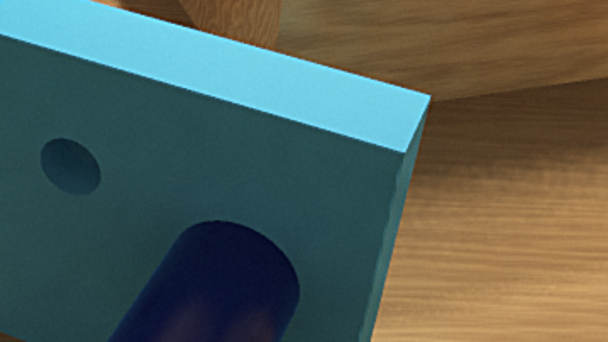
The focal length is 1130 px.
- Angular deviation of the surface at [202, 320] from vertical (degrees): 77
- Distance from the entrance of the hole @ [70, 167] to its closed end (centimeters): 1.3
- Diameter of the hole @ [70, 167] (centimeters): 1.7
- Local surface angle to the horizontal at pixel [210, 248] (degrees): 12
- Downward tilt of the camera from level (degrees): 36
